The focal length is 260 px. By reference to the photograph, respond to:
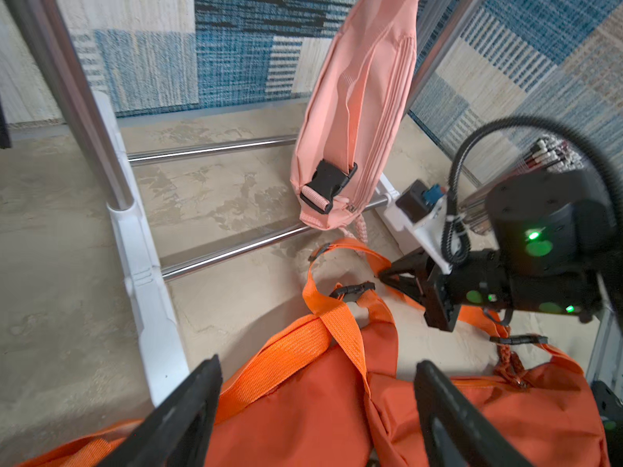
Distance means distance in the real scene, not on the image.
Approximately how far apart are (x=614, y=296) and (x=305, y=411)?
0.861ft

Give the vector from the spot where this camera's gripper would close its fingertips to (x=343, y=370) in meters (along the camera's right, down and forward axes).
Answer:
(0.032, 0.090, 0.188)

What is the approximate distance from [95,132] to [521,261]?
0.346 meters

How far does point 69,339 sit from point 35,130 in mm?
276

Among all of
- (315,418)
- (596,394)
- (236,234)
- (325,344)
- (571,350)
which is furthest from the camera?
(571,350)

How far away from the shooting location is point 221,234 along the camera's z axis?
0.359 m

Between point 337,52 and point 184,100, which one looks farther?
point 184,100

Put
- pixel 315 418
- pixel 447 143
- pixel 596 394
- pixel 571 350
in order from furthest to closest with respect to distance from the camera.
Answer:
pixel 447 143 > pixel 571 350 > pixel 596 394 > pixel 315 418

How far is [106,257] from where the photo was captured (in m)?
0.301

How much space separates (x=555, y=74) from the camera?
1.656ft

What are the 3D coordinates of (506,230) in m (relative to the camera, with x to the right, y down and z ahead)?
(0.146, -0.002, 0.190)

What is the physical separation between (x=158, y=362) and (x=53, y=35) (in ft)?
0.744

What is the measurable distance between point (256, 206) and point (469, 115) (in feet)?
1.998

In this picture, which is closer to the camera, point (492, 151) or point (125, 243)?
point (125, 243)

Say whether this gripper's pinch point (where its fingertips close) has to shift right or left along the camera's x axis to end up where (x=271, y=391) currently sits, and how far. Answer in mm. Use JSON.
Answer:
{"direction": "left", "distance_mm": 44}

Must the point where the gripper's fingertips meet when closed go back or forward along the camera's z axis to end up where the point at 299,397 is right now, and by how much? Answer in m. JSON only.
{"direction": "forward", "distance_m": 0.168}

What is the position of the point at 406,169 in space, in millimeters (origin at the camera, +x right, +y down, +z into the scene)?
(214, -136, 581)

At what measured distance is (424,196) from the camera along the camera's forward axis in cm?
26.7

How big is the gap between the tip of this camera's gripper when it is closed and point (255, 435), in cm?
19.1

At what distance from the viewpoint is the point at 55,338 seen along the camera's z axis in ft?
0.829

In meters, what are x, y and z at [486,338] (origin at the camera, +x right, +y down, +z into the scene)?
(0.279, 0.156, 0.409)

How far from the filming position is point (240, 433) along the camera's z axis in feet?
0.772

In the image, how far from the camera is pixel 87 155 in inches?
8.55

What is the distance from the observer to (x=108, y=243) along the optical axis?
1.014 ft

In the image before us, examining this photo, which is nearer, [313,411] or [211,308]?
[313,411]

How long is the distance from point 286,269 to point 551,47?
26.09 inches

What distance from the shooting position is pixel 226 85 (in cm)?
49.1
